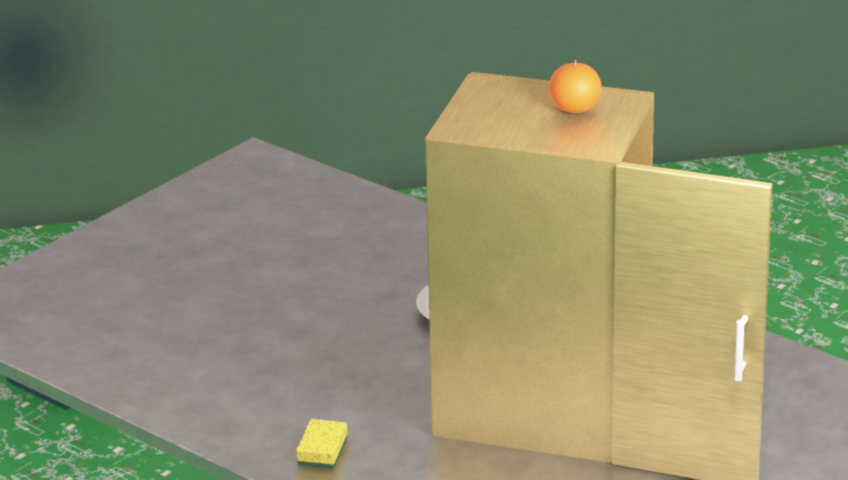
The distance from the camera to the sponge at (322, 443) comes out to 435 cm.
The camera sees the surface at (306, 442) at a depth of 436 cm.
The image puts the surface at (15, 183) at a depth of 688 cm.
